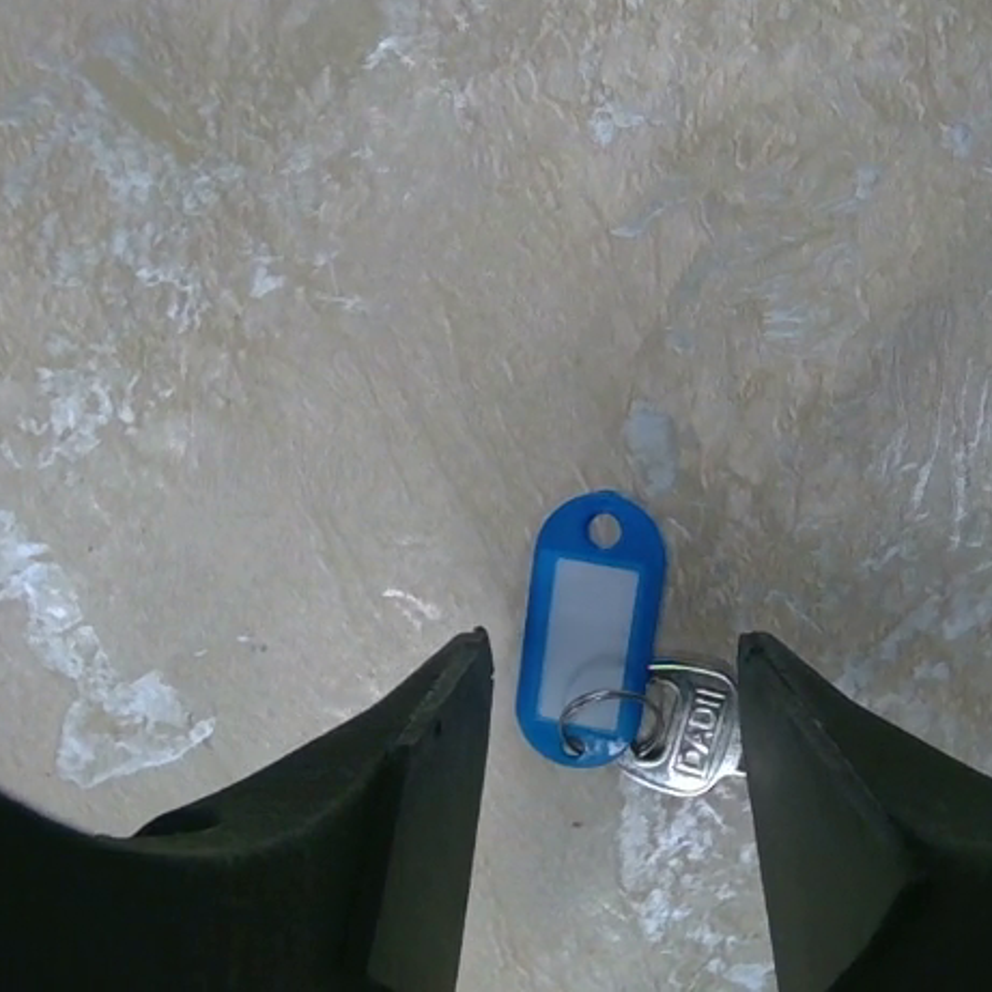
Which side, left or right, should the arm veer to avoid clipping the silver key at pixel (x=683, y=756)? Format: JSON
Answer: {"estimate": "left"}
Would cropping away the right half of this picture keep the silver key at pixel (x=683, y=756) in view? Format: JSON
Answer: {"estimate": "no"}
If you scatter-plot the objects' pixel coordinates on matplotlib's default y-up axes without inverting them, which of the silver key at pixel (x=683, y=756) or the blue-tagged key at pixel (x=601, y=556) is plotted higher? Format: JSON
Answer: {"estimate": "the silver key"}
